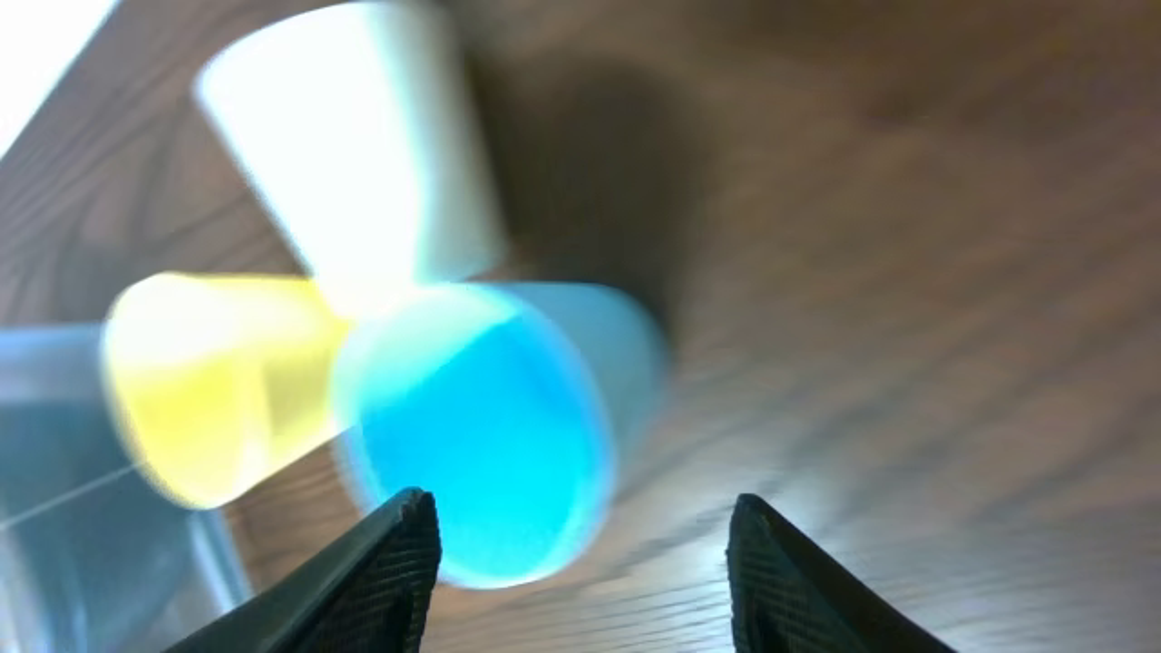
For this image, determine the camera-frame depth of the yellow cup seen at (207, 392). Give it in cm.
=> 20.2
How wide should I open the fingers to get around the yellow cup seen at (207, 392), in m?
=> 0.077
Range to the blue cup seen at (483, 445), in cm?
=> 18.6
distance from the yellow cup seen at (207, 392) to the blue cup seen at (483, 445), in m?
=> 0.101
